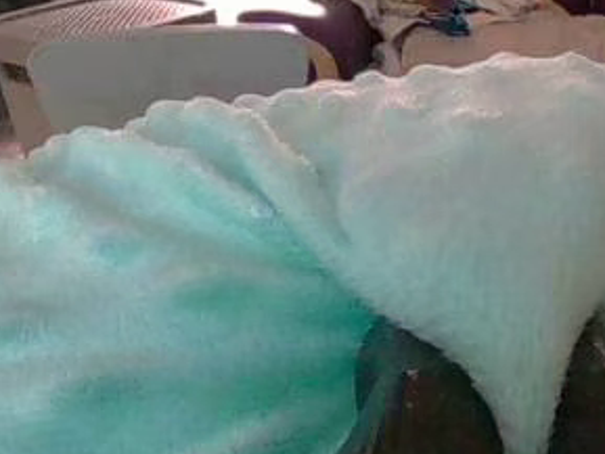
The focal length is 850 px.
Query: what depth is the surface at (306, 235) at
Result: 10.1 cm
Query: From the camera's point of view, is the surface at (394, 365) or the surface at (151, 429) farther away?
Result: the surface at (151, 429)
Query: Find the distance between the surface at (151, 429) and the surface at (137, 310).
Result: 1.8 cm
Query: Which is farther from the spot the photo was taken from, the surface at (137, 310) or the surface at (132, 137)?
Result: the surface at (132, 137)
